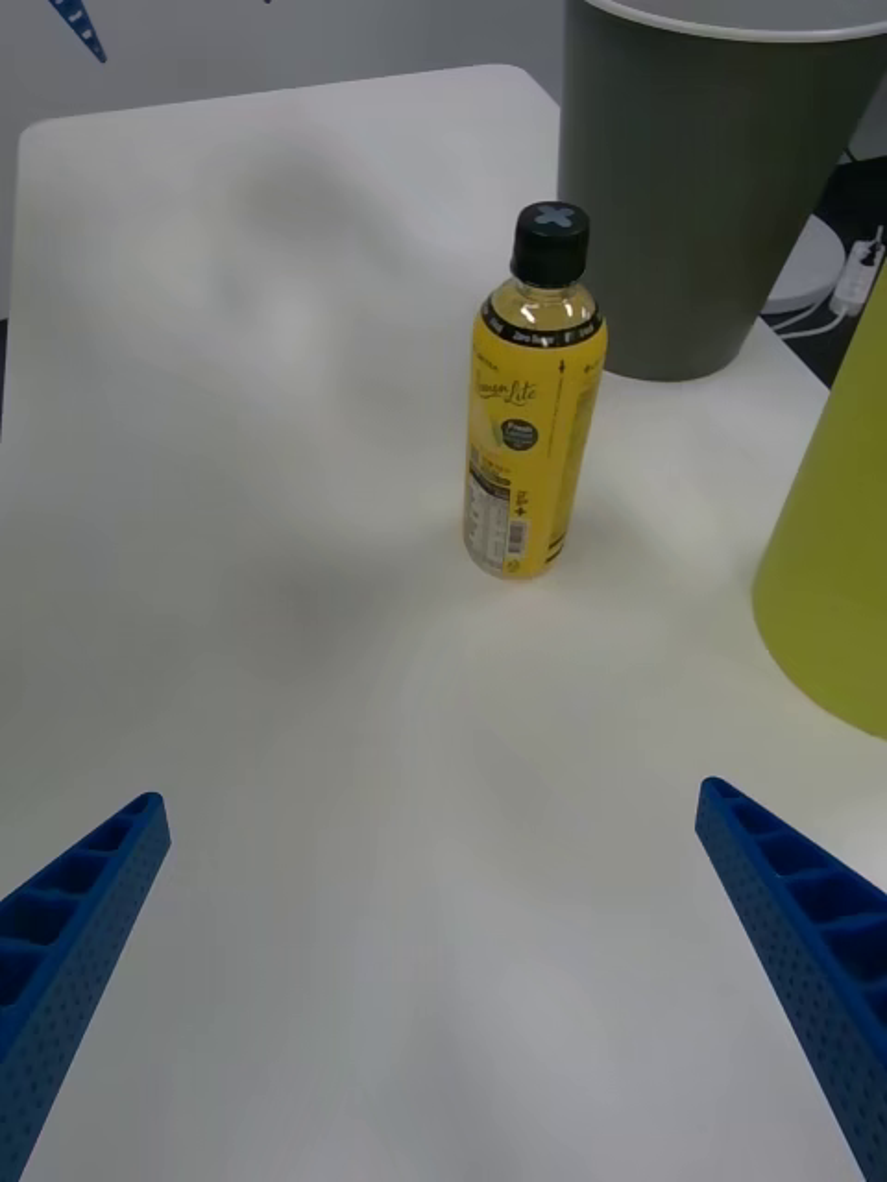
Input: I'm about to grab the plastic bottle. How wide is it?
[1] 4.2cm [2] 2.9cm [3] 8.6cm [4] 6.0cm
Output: 4
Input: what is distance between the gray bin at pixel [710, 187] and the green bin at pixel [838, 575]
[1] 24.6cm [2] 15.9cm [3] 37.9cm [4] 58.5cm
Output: 1
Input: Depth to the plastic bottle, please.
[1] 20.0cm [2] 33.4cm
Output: 2
